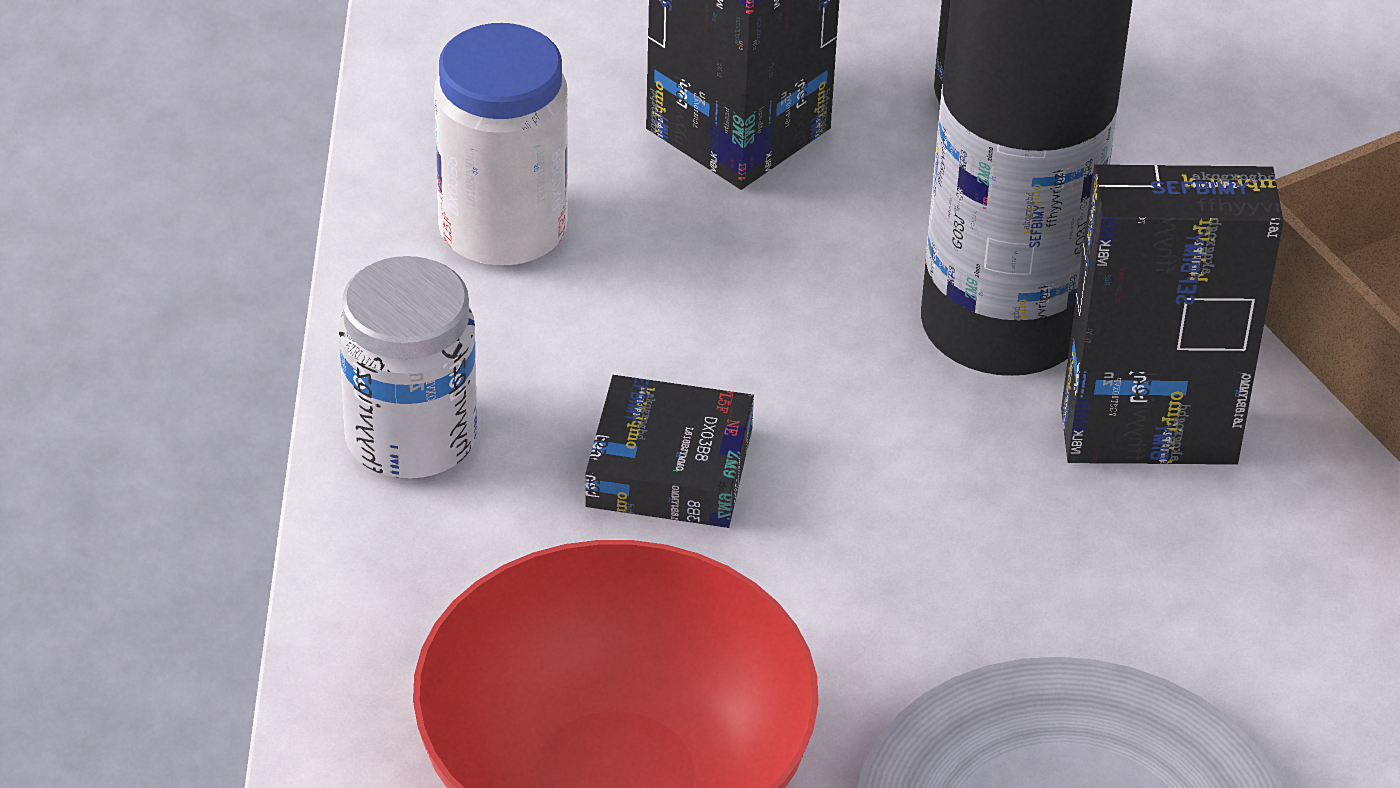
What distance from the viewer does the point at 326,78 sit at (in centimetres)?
348.3

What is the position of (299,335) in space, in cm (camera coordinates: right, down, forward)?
(-35.1, -5.1, 323.5)

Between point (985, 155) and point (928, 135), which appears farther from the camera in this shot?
point (928, 135)

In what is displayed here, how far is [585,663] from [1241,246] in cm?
37.2

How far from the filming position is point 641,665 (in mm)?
1754

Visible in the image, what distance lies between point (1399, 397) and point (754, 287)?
1.129ft

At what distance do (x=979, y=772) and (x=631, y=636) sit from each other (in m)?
0.177

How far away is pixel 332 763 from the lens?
1.723 meters

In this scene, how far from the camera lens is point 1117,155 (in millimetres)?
2045

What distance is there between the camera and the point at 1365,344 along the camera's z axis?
6.141 ft

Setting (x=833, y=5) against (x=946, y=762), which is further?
(x=833, y=5)

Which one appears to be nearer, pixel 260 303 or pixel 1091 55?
pixel 1091 55

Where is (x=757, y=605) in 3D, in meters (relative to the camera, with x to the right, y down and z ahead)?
(0.027, 0.099, 1.724)

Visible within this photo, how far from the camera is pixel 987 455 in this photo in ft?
6.159

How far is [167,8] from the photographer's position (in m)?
3.550

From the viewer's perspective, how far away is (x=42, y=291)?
326.6 centimetres

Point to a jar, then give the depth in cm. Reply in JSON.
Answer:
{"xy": [408, 367], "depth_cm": 179.5}

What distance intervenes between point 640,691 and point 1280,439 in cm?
37.4
